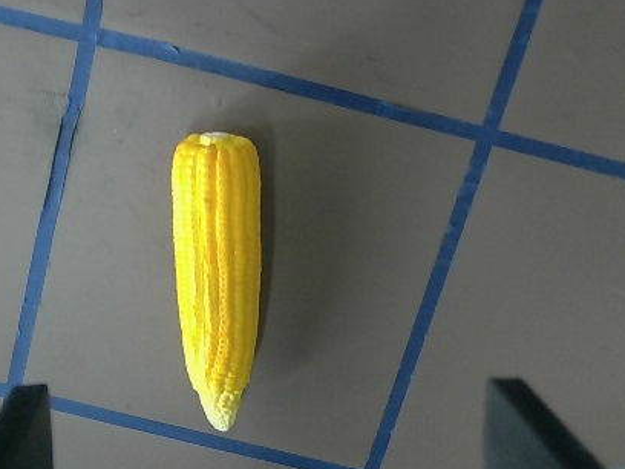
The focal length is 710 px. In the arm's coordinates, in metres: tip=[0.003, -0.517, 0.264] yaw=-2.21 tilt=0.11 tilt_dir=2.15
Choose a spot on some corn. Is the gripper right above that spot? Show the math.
Corn: pixel (213, 164)
Going straight down, the gripper lands at: (244, 163)
Gap right in the picture: about -0.016 m
Gap up in the picture: about 0.000 m
Picture right, in the arm's axes = (cos(yaw), sin(yaw)) = (cos(-2.21), sin(-2.21)) = (-0.597, -0.803)
Picture up, in the arm's axes = (-sin(yaw), cos(yaw)) = (0.803, -0.597)
Move = gap right * picture right + gap up * picture up = -0.016 * (-0.597, -0.803) + 0.000 * (0.803, -0.597) = (0.010, 0.013) m
Target = tip + move = (0.003, -0.517) + (0.010, 0.013) = (0.013, -0.504) m
Distance to move = sqrt(0.010^2 + 0.013^2) = 0.016 m
Lined up (within 0.02 m)? 0.016 < 0.02, so yes
